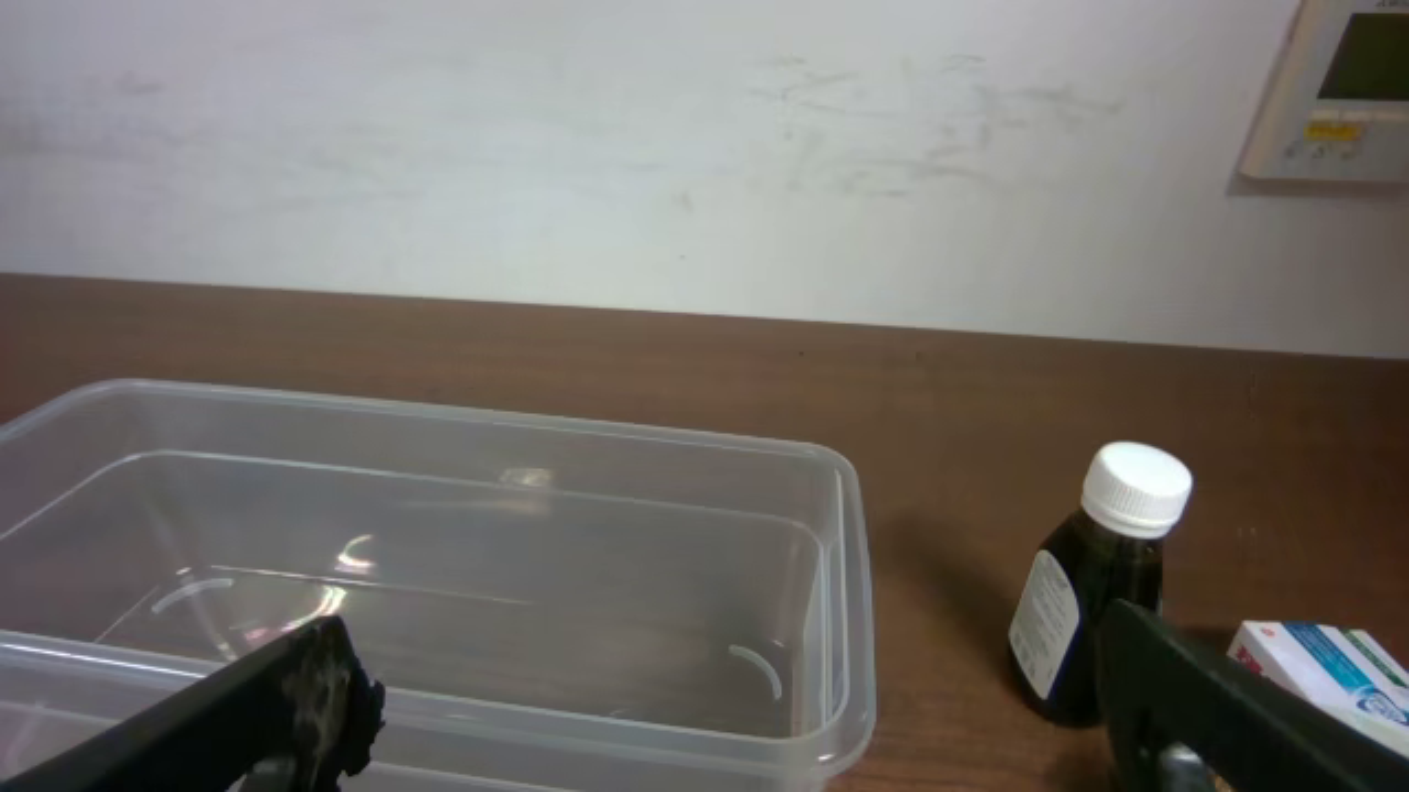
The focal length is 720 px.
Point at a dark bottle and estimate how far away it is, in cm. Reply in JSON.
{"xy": [1097, 564], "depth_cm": 24.9}
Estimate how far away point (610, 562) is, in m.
0.30
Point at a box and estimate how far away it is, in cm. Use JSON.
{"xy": [1324, 661], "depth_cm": 27.6}
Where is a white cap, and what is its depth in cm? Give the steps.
Pixel: (1137, 487)
Opposite edges: (1121, 534), (1151, 446)
Size in pixels = sqrt((1151 - 1121)^2 + (534 - 446)^2) = 93 px
True size ≈ 3.2 cm
Distance from the camera = focal length * true size / size in pixels = 720 * 3.2 / 93 = 24.8 cm
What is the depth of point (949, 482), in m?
0.42
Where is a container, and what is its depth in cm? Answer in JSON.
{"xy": [595, 579], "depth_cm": 31.2}
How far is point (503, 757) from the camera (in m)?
0.19
